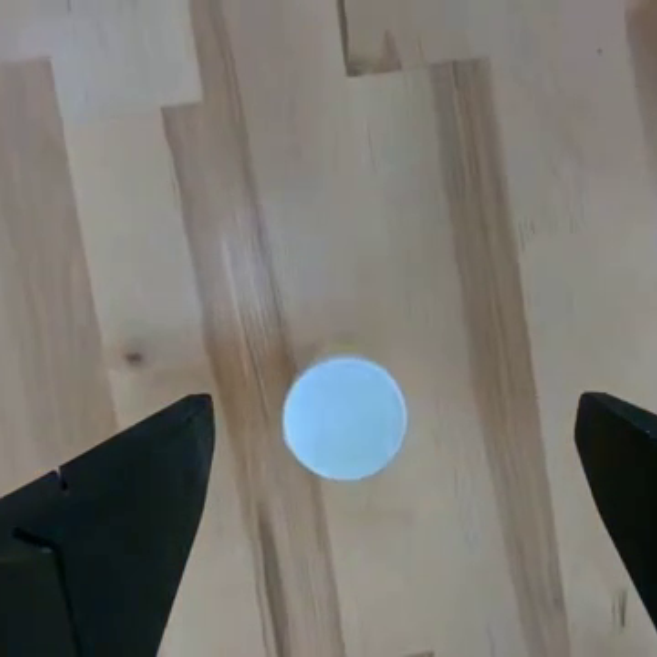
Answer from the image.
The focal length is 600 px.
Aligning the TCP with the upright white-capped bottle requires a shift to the left.
